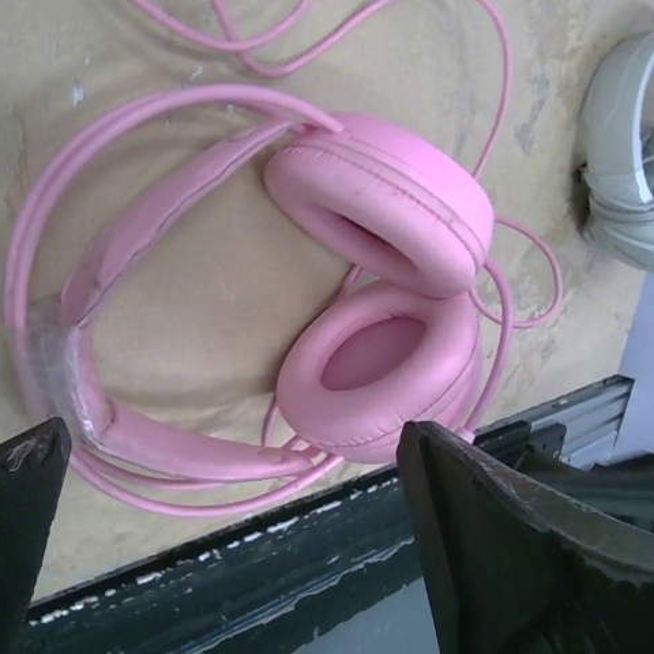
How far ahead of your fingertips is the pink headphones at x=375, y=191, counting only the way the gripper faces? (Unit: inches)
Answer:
4.3
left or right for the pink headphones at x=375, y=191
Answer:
right
